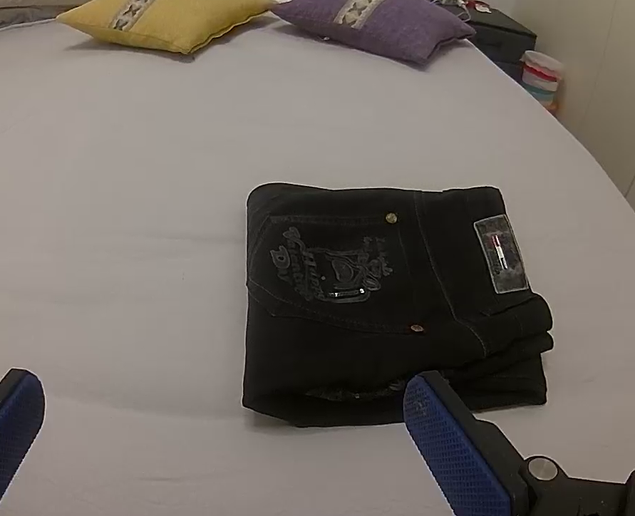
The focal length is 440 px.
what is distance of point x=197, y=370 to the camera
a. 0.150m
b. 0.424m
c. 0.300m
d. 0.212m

c

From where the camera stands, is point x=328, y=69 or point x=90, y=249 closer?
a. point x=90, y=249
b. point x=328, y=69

a

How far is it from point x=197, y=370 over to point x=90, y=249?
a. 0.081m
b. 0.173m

b

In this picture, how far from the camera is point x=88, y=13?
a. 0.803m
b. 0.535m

a

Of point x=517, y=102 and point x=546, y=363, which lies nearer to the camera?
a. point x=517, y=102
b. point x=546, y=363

b

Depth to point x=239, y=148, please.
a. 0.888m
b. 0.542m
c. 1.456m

b

